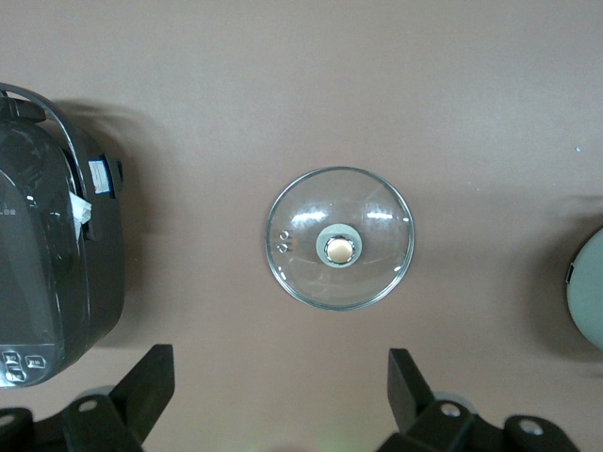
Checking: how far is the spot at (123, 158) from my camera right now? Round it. roughly 58 centimetres
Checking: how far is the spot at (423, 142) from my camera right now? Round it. roughly 56 centimetres
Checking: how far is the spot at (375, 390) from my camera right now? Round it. roughly 65 centimetres
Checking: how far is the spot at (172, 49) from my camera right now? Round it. roughly 55 centimetres
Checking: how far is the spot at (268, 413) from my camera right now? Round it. roughly 67 centimetres
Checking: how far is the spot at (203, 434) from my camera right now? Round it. roughly 68 centimetres
